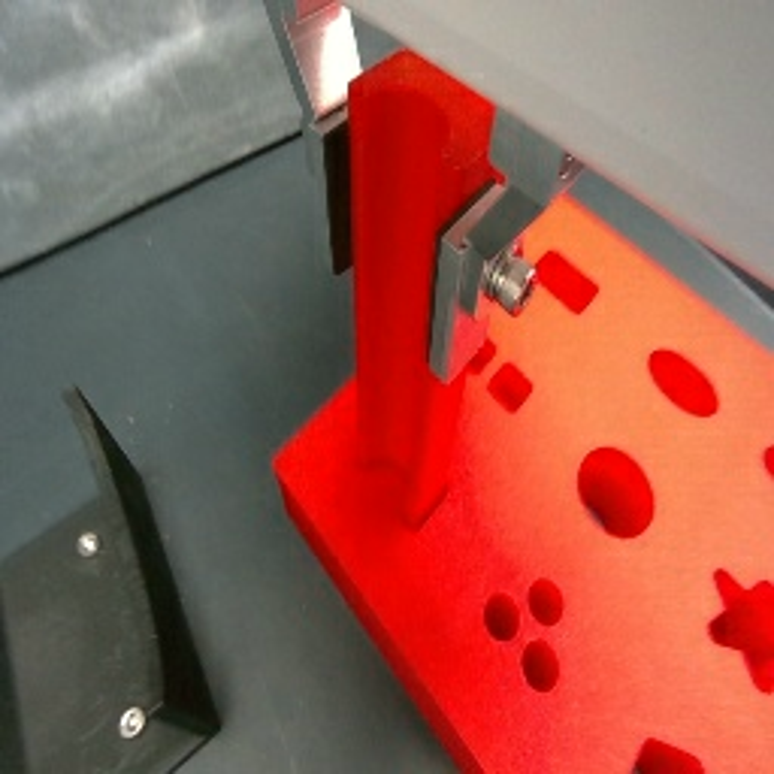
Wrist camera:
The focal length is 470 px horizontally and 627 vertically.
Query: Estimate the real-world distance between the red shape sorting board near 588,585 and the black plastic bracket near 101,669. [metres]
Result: 0.232 m
